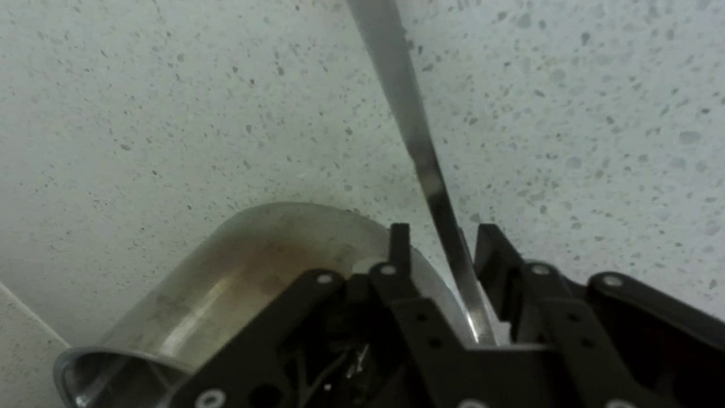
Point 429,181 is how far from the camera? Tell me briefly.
Roughly 17.9 centimeters.
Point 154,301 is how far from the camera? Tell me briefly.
Roughly 15.8 centimeters.
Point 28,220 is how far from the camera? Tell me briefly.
Roughly 33.5 centimeters.
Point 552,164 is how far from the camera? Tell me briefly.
Roughly 15.6 centimeters.
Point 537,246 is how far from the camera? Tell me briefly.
Roughly 17.8 centimeters.
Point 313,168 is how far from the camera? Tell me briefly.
Roughly 19.9 centimeters.
